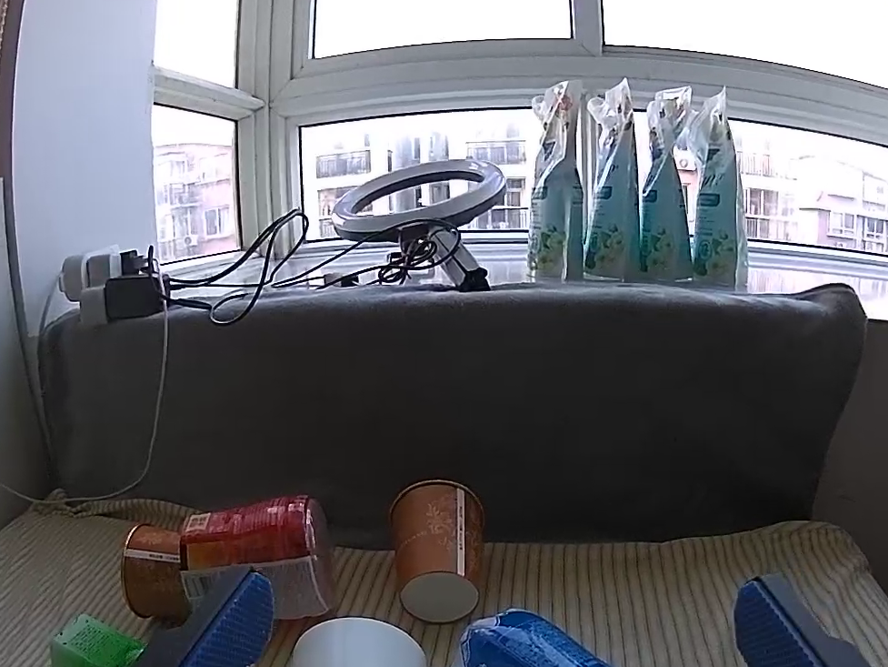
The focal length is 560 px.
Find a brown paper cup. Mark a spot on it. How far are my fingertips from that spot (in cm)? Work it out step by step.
Where the fingertips would meet: pixel (503, 572), depth ~ 12.9 cm
Brown paper cup: pixel (437, 520), depth ~ 37.0 cm
Ahead = object depth - fingertip depth = 37.0 - 12.9 = 24.1 cm
Right of the fingertips ~ -4.2 cm
Down from the fingertips ~ 3.3 cm
Straight-line distance = sqrt(ahead**2 + right**2 + down**2) = sqrt(24.1**2 + (-4.2)**2 + 3.3**2) = 24.7 cm
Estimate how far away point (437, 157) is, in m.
1.132
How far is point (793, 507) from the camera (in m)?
0.467
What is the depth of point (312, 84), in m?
1.020
